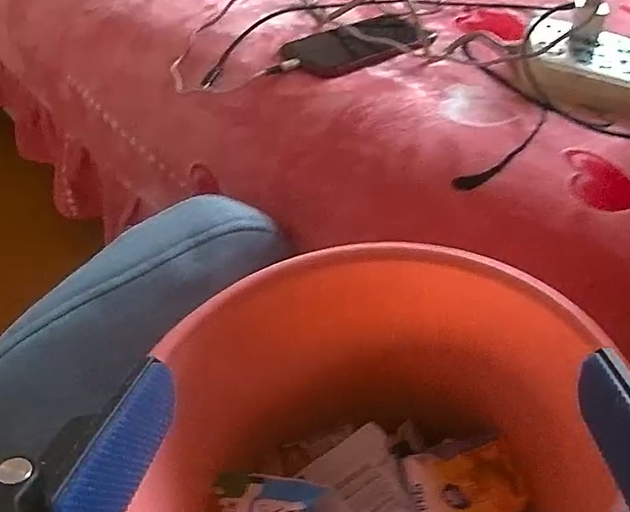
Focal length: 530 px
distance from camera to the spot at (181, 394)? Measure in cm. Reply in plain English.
From the lens, the spot at (181, 394) is about 21.4 cm away.

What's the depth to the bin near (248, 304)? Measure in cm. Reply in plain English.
The distance between the lens and the bin near (248, 304) is 22.4 cm.

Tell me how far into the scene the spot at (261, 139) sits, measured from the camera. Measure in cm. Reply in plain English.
The depth of the spot at (261, 139) is 37.8 cm.

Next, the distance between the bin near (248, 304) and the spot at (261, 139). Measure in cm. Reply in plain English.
The straight-line distance between the bin near (248, 304) and the spot at (261, 139) is 18.7 cm.

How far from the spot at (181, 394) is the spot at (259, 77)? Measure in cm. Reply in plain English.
The estimated distance from the spot at (181, 394) to the spot at (259, 77) is 27.1 cm.

